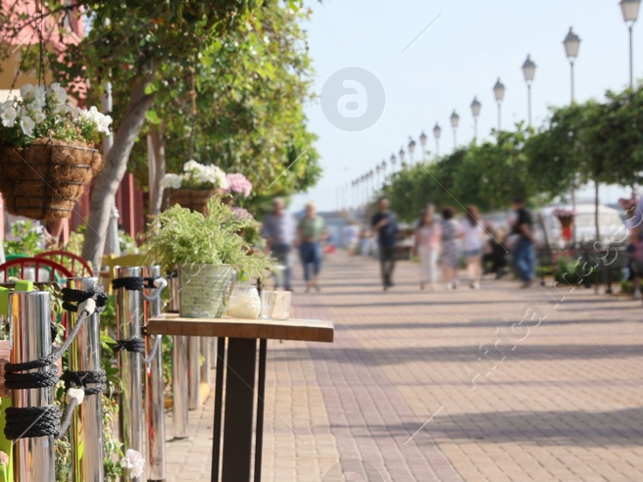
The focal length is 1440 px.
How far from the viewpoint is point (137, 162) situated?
2370cm

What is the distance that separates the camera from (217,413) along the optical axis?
18.7 ft

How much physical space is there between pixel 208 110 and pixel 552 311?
32.3 feet

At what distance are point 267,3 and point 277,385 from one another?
158 inches

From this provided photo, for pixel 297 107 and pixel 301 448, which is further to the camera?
pixel 297 107

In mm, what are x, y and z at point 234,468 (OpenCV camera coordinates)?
(-331, 874, 5488)

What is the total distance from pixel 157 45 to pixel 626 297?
853 inches

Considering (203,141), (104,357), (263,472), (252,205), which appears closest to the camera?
(104,357)

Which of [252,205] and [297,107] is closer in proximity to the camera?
[297,107]

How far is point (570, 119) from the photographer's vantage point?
147ft

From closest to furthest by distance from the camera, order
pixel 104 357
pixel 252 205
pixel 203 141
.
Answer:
pixel 104 357 → pixel 203 141 → pixel 252 205

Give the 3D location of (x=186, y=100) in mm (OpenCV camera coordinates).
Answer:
(-1540, -1608, 16443)

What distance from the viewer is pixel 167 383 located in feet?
37.2

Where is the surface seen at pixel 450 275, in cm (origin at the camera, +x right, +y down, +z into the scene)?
(308, 85, 3535)

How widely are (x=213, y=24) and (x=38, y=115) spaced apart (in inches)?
42.5

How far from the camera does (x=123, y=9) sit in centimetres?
800

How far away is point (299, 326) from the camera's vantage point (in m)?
5.19

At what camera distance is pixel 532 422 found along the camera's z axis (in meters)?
10.8

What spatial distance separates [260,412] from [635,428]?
5379 mm

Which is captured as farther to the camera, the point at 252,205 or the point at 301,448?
the point at 252,205

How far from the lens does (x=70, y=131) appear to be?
7841 mm

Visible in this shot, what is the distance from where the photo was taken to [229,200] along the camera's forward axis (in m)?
15.0

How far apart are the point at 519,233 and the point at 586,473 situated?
24.2m
